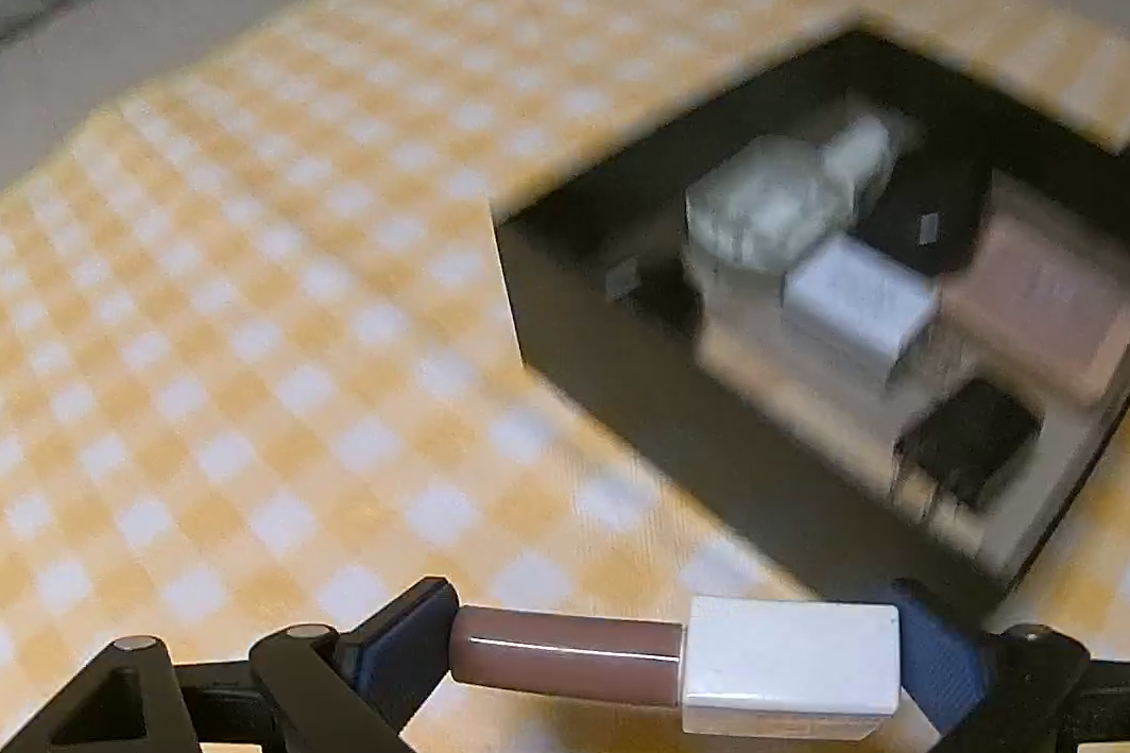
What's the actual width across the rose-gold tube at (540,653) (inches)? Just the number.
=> 0.6
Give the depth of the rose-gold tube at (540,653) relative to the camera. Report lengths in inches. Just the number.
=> 5.3
